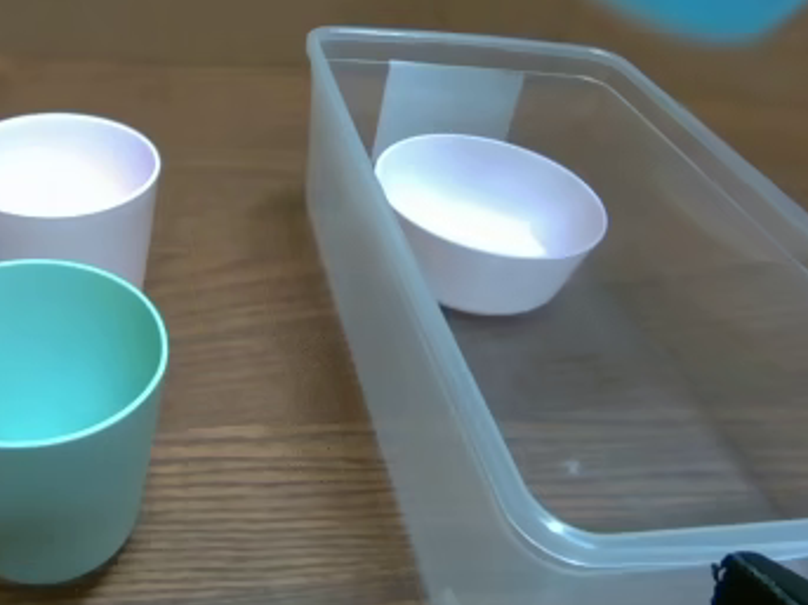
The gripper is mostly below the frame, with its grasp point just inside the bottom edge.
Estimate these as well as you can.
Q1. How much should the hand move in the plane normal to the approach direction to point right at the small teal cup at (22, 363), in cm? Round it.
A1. 11 cm left / 6 cm down

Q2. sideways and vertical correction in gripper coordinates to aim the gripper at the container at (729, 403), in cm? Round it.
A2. 18 cm right / 12 cm down

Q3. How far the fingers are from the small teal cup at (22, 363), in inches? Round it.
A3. 8 in

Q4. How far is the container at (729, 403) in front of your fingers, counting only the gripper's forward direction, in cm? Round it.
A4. 22 cm

